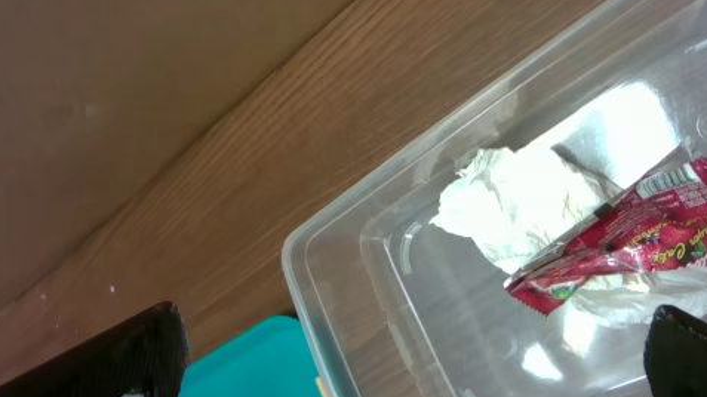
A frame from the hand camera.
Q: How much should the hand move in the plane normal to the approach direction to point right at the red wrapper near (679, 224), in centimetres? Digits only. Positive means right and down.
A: [13.6, 6.5]
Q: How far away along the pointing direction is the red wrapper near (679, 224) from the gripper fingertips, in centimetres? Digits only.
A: 13.9
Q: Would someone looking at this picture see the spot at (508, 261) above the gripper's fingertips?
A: yes
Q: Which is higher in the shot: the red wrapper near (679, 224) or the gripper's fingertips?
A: the red wrapper near (679, 224)
